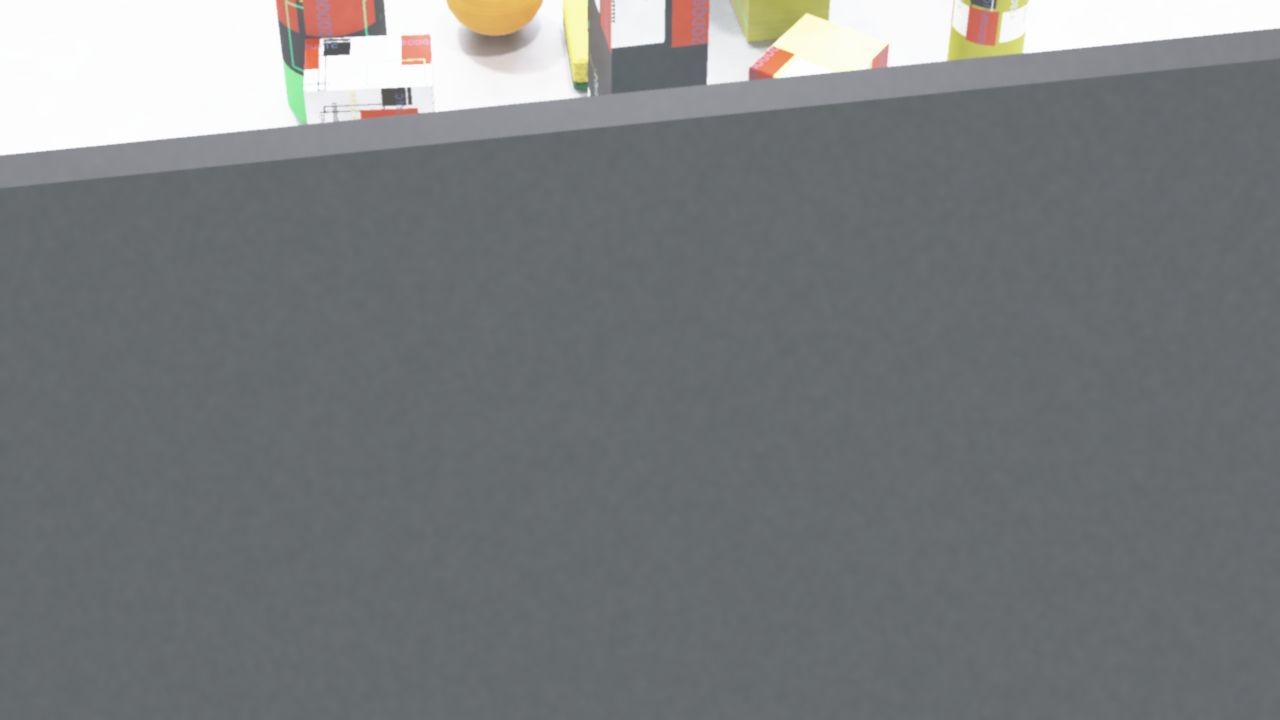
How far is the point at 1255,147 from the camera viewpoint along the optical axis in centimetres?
92.3

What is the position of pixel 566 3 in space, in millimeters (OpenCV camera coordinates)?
(-55, -266, 1735)

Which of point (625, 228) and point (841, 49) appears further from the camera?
point (841, 49)

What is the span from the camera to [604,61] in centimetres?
159.1

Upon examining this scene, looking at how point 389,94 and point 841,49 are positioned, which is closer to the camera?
point 389,94

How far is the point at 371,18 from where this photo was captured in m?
1.62

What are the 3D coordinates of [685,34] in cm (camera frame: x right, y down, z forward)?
(3.1, -21.8, 156.0)

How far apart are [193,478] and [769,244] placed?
25.1 centimetres

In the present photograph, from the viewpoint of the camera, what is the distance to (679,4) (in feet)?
5.06

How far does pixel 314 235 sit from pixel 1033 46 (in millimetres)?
2397

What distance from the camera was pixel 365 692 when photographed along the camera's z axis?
104.8 centimetres

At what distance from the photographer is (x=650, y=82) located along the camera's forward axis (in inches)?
62.21

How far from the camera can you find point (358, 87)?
1568 mm

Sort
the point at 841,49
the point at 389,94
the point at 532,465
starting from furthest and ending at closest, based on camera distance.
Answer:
the point at 841,49 → the point at 389,94 → the point at 532,465

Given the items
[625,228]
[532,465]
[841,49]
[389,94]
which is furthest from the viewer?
[841,49]

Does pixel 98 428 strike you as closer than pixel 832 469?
Yes

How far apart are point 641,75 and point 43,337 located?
0.75 metres

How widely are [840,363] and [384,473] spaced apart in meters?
0.19

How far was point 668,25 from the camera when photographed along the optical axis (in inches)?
61.10

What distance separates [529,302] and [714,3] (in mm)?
914

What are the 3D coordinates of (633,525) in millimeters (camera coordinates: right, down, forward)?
(-3, 72, 1006)

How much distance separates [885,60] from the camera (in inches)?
66.90

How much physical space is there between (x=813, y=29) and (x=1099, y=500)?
0.73 metres
